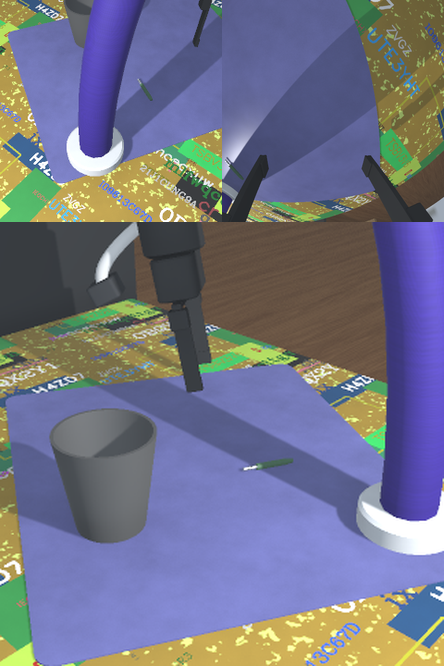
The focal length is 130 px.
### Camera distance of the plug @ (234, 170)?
16.3 centimeters

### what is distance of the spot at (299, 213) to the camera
24.5 centimeters

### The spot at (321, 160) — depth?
15.9 centimeters

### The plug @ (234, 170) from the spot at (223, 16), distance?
24.2 centimeters

